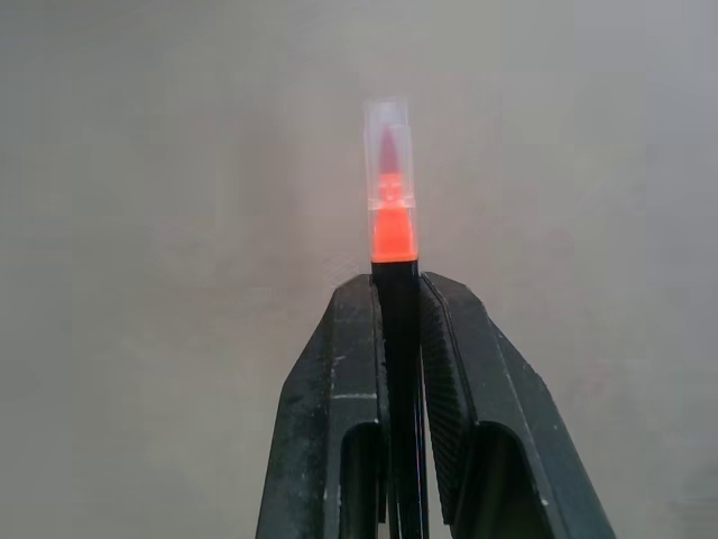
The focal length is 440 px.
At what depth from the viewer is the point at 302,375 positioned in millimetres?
65

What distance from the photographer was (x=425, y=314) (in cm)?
8.4

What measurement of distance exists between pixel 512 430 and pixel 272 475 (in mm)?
31

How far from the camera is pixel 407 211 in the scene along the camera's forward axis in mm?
93

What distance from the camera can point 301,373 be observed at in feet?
0.21

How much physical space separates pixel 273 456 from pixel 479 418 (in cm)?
2.7

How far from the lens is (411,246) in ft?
0.29

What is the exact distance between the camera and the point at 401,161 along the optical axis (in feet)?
0.32

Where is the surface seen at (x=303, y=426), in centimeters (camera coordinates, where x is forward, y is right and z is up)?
(5.9, -0.7, -2.1)

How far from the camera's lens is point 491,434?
59 millimetres

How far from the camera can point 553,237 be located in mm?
132

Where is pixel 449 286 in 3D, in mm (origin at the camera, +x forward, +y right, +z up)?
(84, 17, -3)

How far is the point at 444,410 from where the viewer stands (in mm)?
67

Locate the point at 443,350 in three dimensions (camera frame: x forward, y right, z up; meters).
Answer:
(0.069, 0.013, -0.012)
